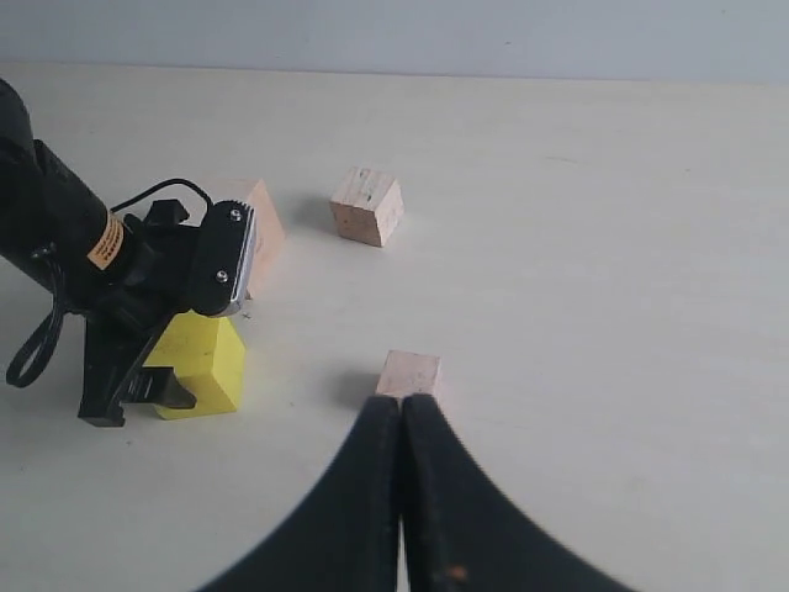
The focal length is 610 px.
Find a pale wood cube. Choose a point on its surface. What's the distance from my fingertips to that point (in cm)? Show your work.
Where the fingertips would meet: pixel (400, 442), depth ≈ 12.0 cm
Pale wood cube: pixel (367, 209), depth ≈ 54.1 cm
Ahead = object depth - fingertip depth = 54.1 - 12.0 = 42.1 cm
Right of the fingertips ≈ -2.4 cm
Down from the fingertips ≈ -9.0 cm
Straight-line distance = sqrt(ahead^2 + right^2 + down^2) = sqrt(42.1^2 + (-2.4)^2 + (-9.0)^2) = 43.1 cm
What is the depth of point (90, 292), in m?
0.342
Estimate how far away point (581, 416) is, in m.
0.440
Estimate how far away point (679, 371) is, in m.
0.452
